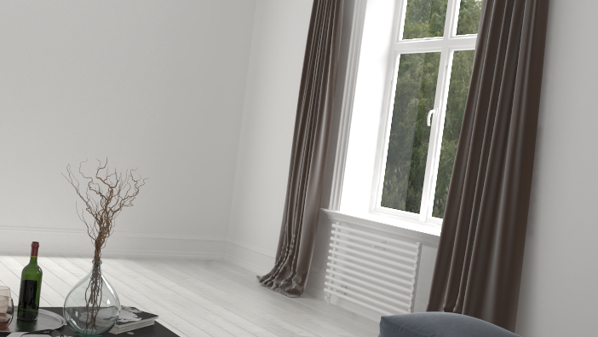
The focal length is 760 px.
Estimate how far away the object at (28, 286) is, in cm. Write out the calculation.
Endpoints: (35, 241), (27, 321)
Actual size ≈ 31.6 cm
Size in pixels = sqrt((35 - 27)^2 + (321 - 241)^2) = 80 px
Distance = focal length * actual size / size in pixels = 760 * 31.6 / 80 = 300.2 cm
